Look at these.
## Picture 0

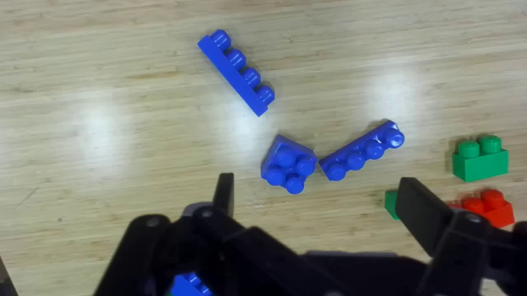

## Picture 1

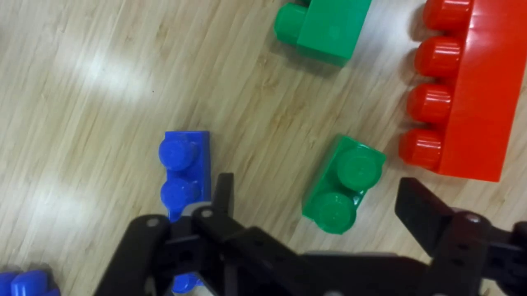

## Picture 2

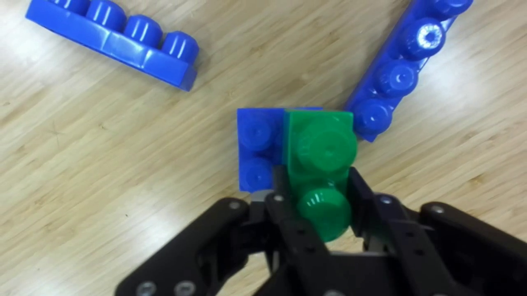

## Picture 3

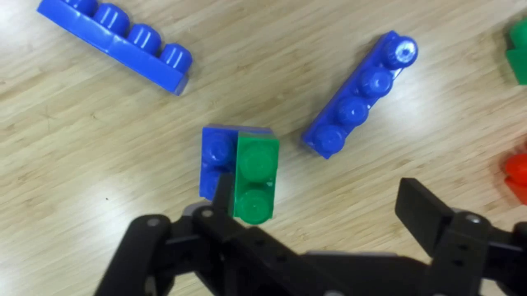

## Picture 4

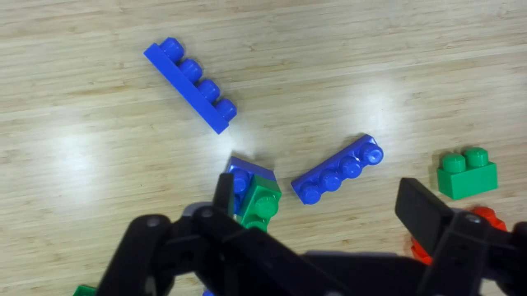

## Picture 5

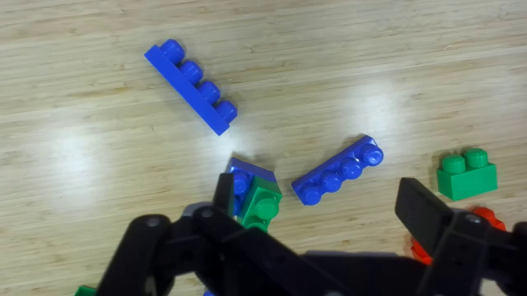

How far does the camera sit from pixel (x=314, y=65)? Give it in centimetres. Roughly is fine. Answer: Around 39 centimetres.
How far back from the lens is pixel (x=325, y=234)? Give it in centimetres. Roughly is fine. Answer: Around 46 centimetres.
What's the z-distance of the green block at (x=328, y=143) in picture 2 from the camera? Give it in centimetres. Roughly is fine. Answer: Around 14 centimetres.
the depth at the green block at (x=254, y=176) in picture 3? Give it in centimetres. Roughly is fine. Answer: Around 21 centimetres.
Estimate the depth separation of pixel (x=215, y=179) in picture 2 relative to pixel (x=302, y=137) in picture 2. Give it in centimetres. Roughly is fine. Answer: Around 12 centimetres.
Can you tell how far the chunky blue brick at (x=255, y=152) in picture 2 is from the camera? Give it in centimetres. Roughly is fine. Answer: Around 21 centimetres.
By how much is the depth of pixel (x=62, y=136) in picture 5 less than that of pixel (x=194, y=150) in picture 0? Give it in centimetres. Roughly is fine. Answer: 8 centimetres.
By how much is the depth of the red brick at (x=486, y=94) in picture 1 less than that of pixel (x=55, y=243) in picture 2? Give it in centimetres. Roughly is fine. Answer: 9 centimetres.
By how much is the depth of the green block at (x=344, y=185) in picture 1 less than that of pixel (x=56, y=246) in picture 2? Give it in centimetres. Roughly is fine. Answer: 10 centimetres.
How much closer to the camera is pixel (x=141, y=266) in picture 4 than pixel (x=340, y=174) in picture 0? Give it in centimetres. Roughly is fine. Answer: 36 centimetres.
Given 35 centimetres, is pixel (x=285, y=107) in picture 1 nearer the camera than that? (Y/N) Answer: Y.
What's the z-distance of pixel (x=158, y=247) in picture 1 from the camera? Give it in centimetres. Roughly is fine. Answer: Around 10 centimetres.
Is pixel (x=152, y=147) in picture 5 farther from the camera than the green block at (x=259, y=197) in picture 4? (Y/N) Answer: Y.
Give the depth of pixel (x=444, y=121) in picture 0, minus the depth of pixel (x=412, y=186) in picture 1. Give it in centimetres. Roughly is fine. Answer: 32 centimetres.
